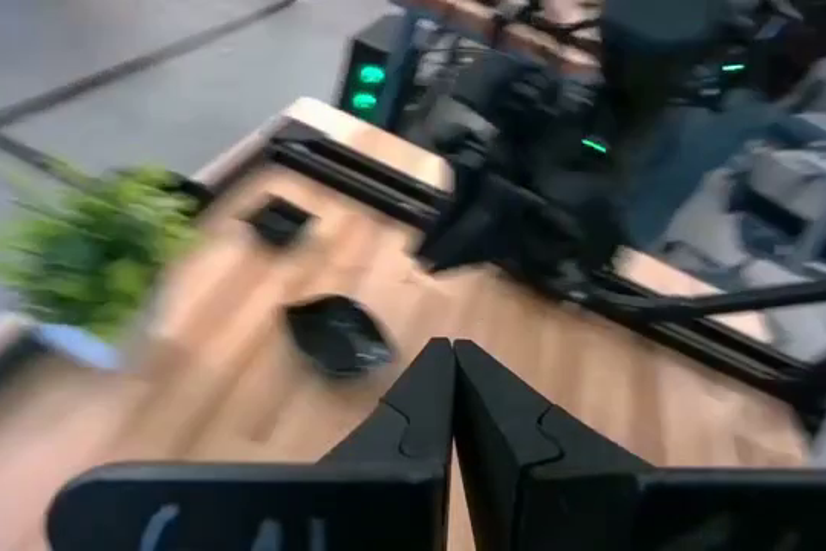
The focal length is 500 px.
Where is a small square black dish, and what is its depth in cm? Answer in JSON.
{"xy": [279, 221], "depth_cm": 54.4}
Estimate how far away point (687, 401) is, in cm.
56.2
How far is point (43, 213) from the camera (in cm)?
29.0
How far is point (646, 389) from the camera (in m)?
0.554
